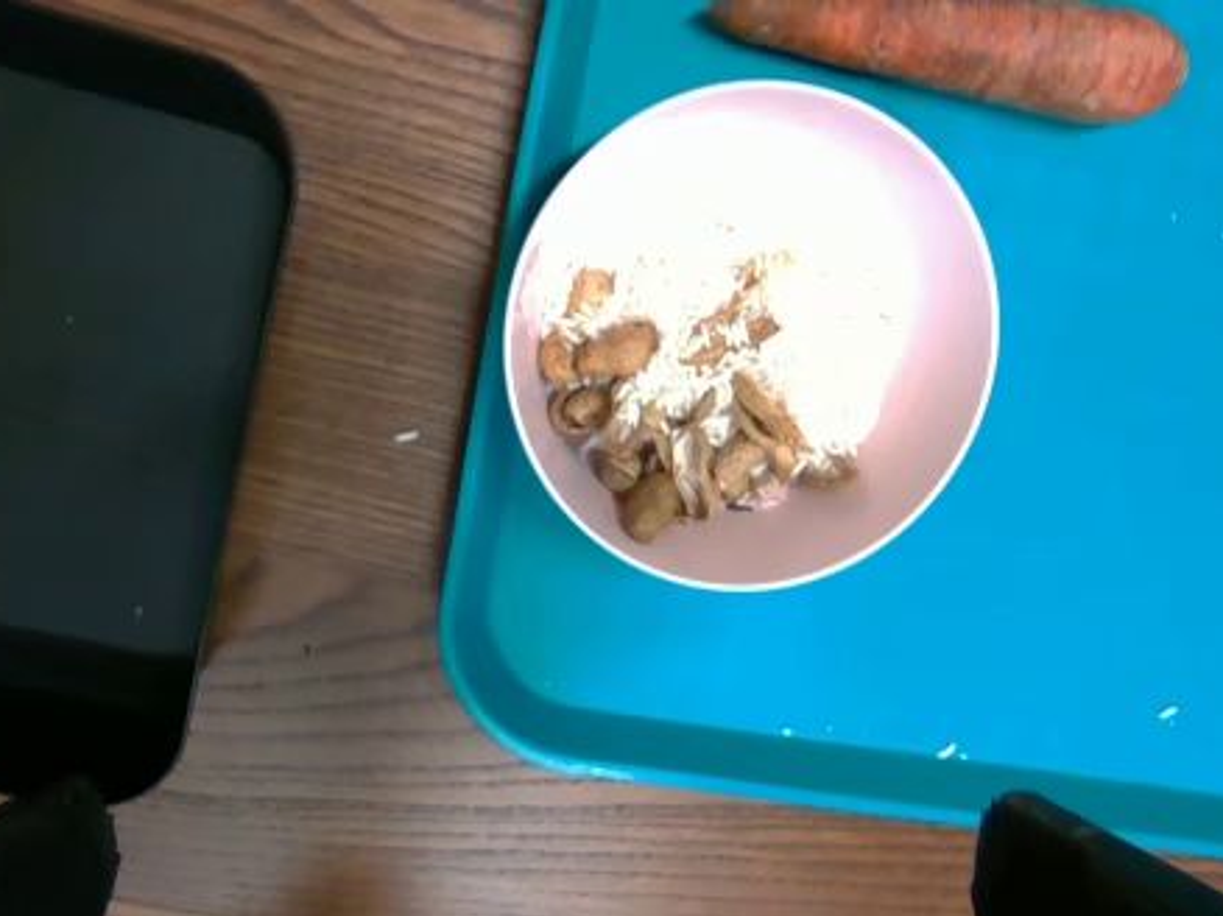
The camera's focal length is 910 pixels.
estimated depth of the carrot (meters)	0.23
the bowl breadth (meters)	0.12
